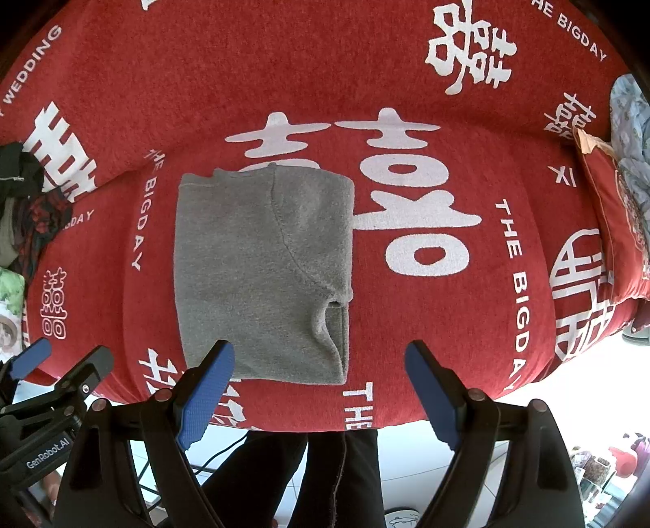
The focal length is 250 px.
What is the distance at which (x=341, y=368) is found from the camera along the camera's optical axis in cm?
25.7

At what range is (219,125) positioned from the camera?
376mm

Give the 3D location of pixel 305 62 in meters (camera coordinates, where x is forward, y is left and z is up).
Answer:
(0.267, 0.019, 0.313)

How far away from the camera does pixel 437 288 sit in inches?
12.35

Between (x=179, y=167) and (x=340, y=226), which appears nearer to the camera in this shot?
(x=340, y=226)

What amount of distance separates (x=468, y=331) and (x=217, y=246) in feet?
1.169

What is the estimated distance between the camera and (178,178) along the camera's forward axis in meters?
0.396

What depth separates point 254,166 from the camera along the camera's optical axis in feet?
1.227

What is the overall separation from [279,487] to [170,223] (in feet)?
1.755

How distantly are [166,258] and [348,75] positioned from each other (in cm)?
41.2

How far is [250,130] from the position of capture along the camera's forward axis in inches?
15.71

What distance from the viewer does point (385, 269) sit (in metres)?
0.322

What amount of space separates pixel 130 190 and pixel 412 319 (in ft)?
1.989

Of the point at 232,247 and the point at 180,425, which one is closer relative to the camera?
the point at 180,425

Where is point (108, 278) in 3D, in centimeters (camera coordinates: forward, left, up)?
(37.9, 42.6, -0.3)

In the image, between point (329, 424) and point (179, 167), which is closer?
point (329, 424)

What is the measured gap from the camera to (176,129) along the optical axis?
13.54 inches
